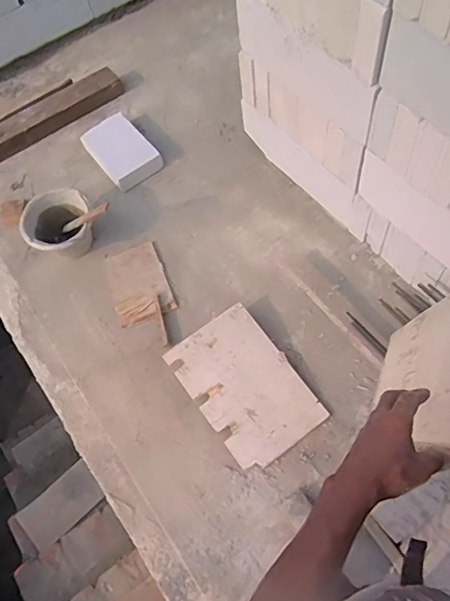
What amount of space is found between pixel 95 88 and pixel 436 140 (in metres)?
1.536

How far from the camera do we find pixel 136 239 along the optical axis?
2000mm

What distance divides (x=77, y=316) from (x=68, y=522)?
4.452 feet

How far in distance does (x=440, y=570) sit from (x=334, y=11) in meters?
1.395

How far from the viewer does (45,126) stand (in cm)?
216.6

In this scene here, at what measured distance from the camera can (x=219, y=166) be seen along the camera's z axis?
2101mm

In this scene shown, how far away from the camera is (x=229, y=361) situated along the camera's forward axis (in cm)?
154.5

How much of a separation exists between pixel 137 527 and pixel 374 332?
2.947 feet

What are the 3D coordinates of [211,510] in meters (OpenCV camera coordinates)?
(-0.039, 0.586, 1.410)

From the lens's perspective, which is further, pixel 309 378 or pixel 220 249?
pixel 220 249

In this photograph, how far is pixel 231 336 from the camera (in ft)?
5.173

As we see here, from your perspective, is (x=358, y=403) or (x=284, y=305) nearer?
(x=358, y=403)

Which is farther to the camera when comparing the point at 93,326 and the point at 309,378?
the point at 93,326

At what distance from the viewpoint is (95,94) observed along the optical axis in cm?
218.3

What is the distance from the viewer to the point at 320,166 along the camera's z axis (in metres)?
1.702

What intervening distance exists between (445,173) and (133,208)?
4.000 ft

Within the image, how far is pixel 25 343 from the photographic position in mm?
1738

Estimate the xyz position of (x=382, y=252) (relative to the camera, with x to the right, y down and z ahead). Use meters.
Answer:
(0.512, -0.155, 1.653)

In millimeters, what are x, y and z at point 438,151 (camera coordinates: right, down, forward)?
(504, -351, 1202)

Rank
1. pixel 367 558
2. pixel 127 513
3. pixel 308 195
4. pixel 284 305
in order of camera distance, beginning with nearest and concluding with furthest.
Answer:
pixel 367 558 → pixel 127 513 → pixel 284 305 → pixel 308 195

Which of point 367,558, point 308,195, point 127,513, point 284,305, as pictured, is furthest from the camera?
point 308,195

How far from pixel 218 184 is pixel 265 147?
0.251 meters

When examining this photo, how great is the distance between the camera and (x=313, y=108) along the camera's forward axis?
158.6 cm
